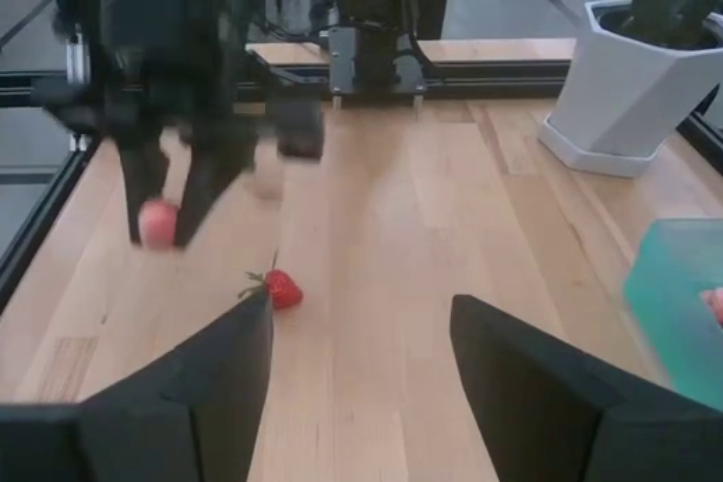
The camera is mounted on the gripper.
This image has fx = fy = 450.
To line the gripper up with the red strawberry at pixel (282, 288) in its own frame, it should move 4.2cm left and 10.1cm down.
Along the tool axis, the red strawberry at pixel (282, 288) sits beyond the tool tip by 23.7cm.
